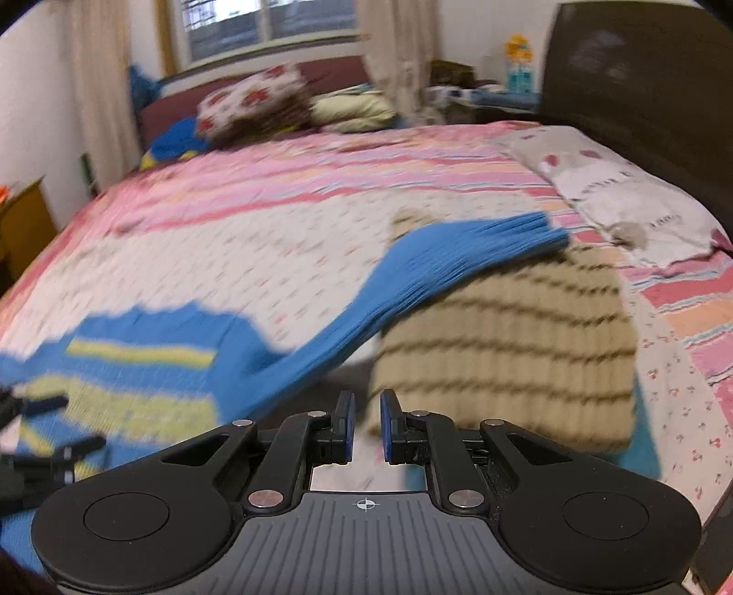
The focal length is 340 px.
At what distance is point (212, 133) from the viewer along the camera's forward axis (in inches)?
56.18

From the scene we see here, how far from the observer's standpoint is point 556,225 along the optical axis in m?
0.548

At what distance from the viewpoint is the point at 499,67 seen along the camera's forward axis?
59.67 inches

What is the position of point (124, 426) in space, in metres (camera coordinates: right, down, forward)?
(-0.256, 0.116, 0.279)

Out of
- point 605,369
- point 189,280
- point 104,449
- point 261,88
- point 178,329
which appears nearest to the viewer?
point 605,369

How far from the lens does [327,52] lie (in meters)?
1.675

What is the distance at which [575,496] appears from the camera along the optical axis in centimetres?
5.0

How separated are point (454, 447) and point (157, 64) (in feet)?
9.090

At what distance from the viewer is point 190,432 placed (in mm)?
259

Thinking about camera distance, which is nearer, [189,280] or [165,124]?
[189,280]

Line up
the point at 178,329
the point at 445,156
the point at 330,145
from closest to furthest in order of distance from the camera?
the point at 178,329
the point at 445,156
the point at 330,145

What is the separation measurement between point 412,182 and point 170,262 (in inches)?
20.06

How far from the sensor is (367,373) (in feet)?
1.078

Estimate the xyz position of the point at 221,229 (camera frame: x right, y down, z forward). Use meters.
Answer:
(-0.283, -0.168, 0.603)

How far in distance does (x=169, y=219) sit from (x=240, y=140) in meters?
1.068

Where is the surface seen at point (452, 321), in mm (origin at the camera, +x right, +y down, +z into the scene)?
(52, 3, 209)

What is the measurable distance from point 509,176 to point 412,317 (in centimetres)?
66.7

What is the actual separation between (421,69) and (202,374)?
2.119 metres

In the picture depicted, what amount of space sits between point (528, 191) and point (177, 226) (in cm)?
77.2

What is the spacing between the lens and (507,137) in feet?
2.790

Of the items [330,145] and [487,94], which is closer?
[330,145]

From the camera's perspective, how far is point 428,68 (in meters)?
1.680

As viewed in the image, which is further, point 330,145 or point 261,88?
point 261,88
